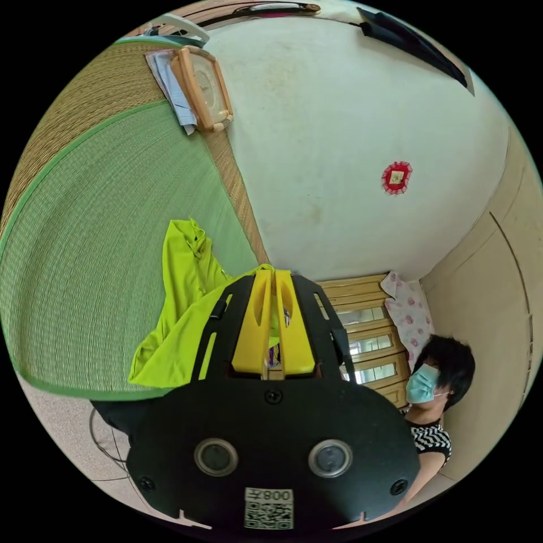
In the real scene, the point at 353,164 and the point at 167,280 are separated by 1489 mm, point to point.
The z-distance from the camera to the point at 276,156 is 1026 mm.
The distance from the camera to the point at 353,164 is 1039 mm.
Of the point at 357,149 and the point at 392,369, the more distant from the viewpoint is the point at 392,369.
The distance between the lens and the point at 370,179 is 1131 mm.
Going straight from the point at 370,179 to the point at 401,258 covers 1710 mm.
